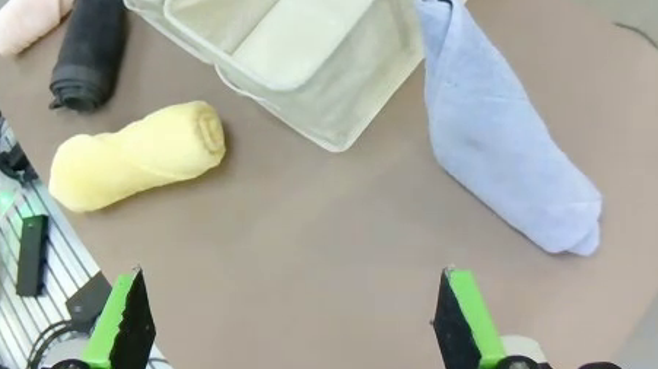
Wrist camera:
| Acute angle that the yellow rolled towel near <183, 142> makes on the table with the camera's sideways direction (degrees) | 11 degrees |
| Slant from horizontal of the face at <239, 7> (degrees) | 88 degrees |
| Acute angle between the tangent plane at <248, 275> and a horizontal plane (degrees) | 0 degrees |
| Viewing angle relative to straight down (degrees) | 25 degrees |
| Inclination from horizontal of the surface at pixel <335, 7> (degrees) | 1 degree |
